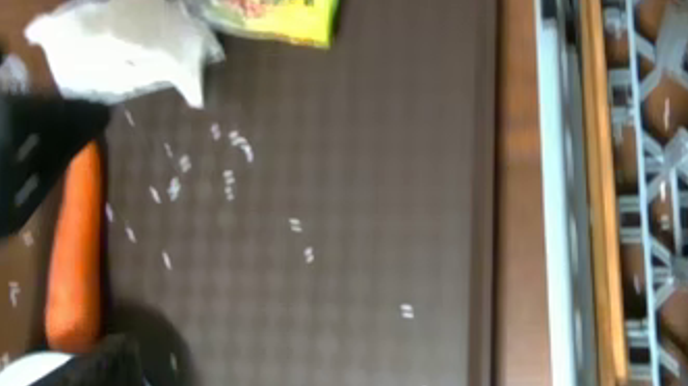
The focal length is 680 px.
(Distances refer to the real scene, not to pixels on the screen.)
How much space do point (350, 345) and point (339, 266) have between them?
1.76 inches

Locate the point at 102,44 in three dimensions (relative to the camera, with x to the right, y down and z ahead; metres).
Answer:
(-0.153, -0.097, 0.452)

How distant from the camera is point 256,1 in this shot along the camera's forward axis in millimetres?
430

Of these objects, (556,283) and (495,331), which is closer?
(556,283)

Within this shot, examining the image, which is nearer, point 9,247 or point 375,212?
point 375,212

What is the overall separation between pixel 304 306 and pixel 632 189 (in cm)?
19.7

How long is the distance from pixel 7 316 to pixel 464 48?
35.3 cm

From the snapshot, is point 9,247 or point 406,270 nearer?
point 406,270

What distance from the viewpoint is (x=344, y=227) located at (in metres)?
0.401

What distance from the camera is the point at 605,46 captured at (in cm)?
34.2

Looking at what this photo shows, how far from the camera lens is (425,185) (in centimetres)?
38.4

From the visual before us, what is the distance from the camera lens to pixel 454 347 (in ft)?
1.215

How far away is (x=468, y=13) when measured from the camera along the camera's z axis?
0.383m

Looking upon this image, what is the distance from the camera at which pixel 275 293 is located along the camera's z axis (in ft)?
1.358

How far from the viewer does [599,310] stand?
317mm

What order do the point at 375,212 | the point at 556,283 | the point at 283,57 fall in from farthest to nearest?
1. the point at 283,57
2. the point at 375,212
3. the point at 556,283

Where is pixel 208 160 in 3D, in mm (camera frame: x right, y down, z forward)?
(-83, -21, 440)

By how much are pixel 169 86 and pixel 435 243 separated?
0.207 m

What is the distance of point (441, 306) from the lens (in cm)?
37.5

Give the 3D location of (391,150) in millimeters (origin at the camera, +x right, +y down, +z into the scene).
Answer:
(29, -25, 394)

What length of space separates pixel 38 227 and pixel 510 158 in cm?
32.2

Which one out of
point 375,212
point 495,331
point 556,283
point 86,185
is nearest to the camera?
point 556,283

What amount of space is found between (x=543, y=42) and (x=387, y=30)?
147 millimetres
